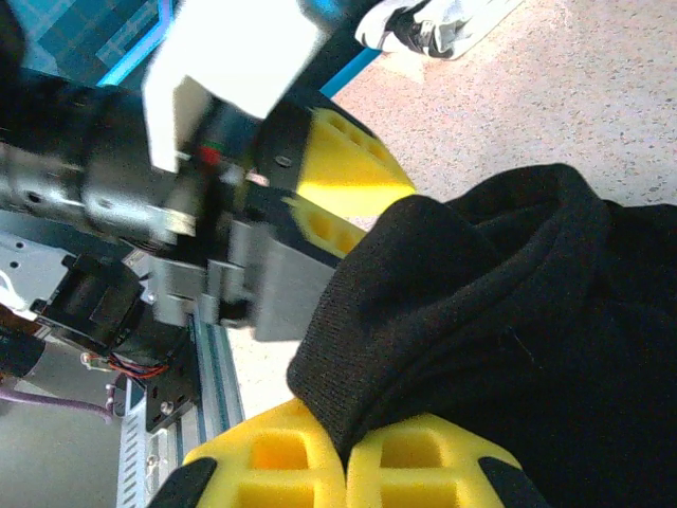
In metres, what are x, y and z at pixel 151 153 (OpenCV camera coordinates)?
(-0.066, -0.037, 0.145)

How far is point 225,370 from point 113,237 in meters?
0.283

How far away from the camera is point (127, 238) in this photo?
0.160 metres

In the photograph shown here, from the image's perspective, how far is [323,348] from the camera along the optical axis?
0.274ft

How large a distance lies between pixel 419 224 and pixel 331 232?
0.174ft

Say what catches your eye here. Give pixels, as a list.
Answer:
- t-shirt [444,286]

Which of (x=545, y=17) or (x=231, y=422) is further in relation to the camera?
(x=545, y=17)

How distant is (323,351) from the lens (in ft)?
0.272

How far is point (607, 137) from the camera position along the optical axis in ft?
1.028

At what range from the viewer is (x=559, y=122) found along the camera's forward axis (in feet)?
1.143

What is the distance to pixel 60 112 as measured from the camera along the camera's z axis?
0.147m

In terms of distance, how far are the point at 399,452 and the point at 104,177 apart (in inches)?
5.32

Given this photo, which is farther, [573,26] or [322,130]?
[573,26]

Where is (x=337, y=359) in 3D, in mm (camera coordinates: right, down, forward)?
(0, 19, 80)

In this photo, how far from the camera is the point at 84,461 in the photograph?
0.473 metres

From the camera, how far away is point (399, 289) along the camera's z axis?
89 millimetres

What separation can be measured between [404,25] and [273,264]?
0.485 metres

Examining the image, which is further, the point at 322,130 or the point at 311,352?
the point at 322,130
